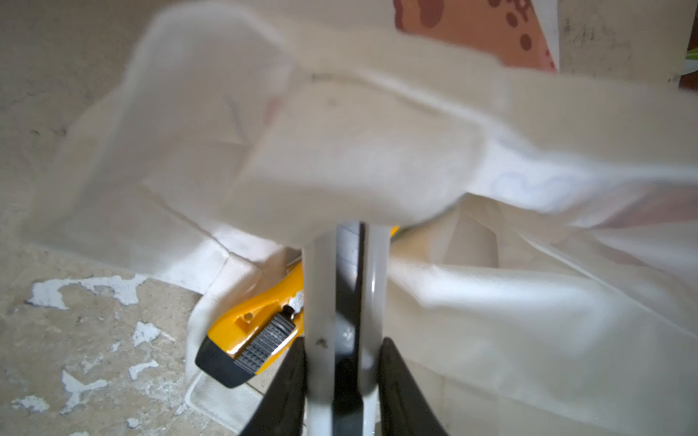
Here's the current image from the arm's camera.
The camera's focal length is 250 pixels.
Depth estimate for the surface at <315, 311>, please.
Roughly 3.3 in from the viewpoint.
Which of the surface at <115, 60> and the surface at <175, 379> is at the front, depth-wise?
The surface at <115, 60> is closer to the camera.
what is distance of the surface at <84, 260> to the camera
Estimated at 5.2 in.
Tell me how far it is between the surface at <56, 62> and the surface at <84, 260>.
Somewhere around 3.6 in.
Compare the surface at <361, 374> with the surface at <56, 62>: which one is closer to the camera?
I'd say the surface at <361, 374>.
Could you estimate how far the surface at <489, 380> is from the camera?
Its depth is about 4.8 in.
